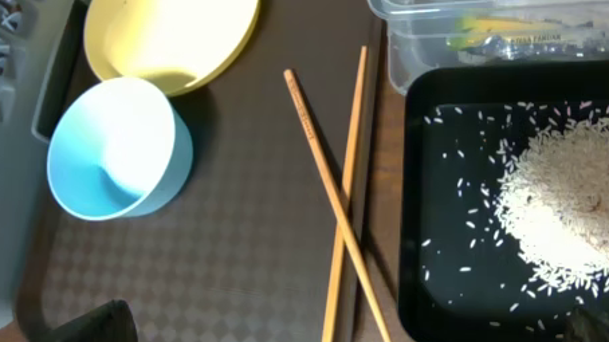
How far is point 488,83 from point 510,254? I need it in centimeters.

~12.2 cm

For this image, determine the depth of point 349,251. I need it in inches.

It's about 12.5 in away.

